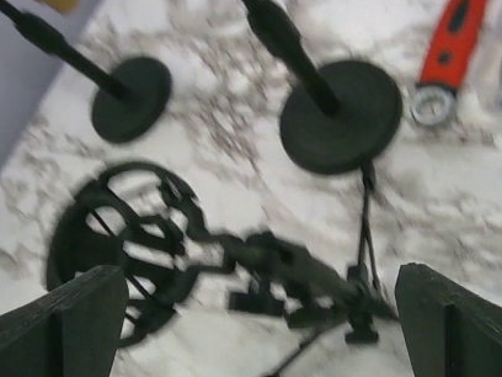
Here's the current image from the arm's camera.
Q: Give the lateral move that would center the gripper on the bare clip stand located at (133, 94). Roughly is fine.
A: Just about 6 inches to the left.
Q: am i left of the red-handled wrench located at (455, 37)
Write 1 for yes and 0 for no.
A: 1
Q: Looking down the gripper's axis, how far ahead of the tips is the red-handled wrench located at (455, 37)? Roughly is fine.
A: About 11 inches.
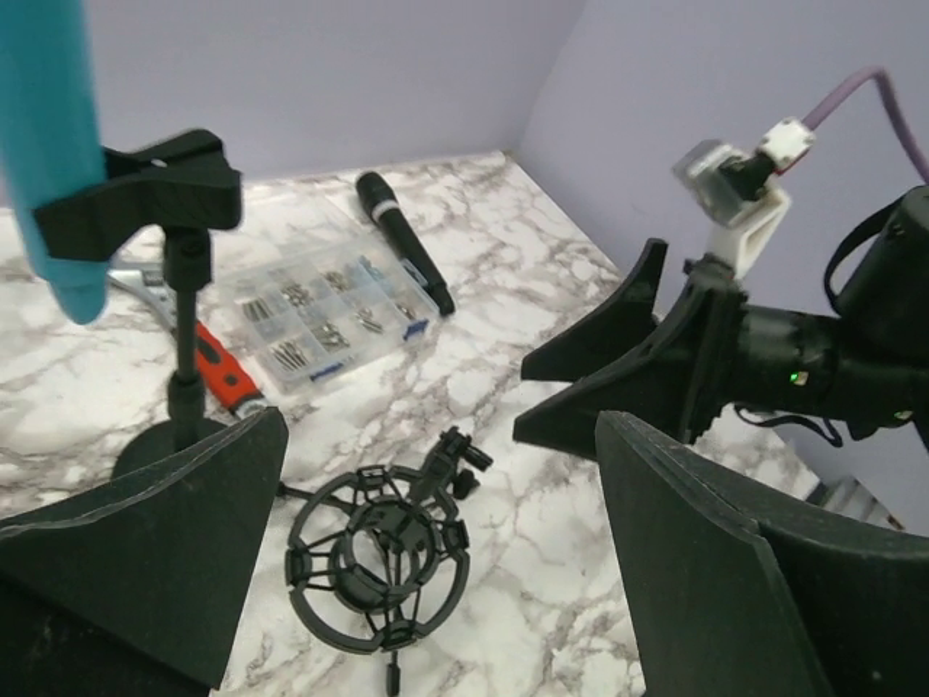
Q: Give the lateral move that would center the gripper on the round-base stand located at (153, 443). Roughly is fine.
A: Just about 10 inches to the left.
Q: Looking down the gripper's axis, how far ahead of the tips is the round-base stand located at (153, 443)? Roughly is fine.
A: About 6 inches.
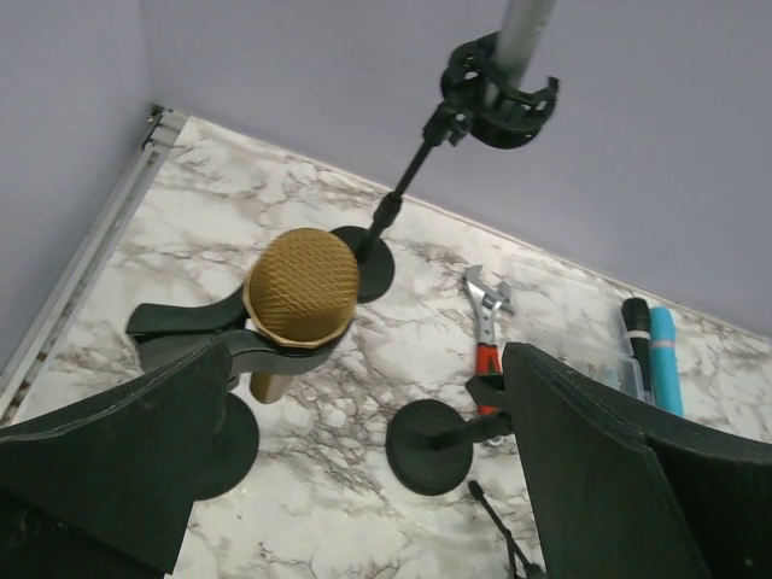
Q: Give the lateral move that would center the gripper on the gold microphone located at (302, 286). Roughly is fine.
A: Just about 1 inch to the left.
